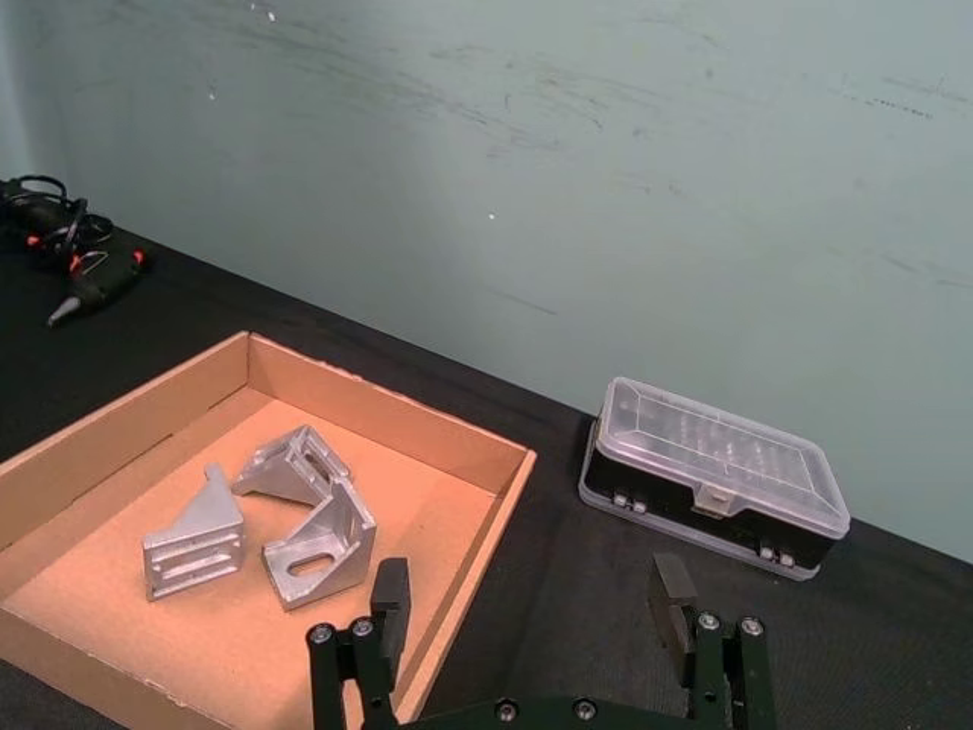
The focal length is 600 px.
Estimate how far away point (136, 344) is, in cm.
40.6
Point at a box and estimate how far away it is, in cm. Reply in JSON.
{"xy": [704, 475], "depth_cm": 35.7}
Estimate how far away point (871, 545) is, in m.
0.421
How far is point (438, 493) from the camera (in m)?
0.355
